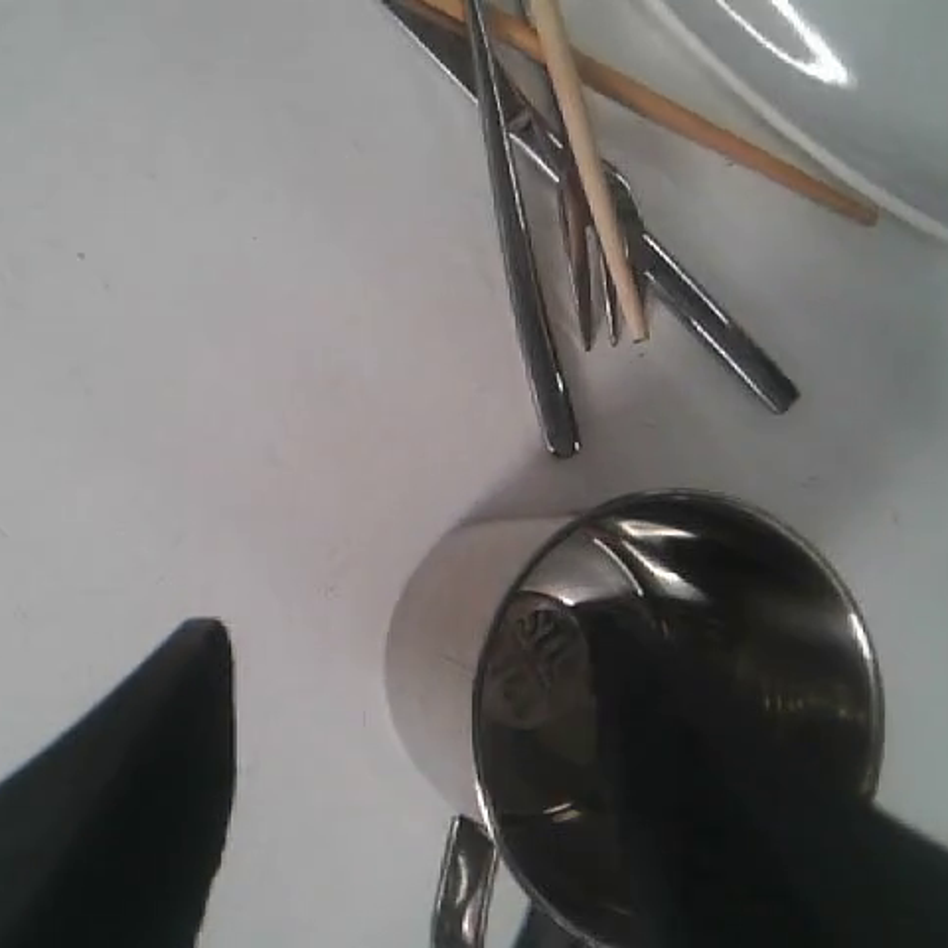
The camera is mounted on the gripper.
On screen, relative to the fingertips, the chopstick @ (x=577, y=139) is higher.
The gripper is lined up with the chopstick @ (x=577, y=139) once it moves 4.3 cm right and 5.4 cm up.
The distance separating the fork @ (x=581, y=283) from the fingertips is 16.7 cm.
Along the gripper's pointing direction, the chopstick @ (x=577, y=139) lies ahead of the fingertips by 16.4 cm.
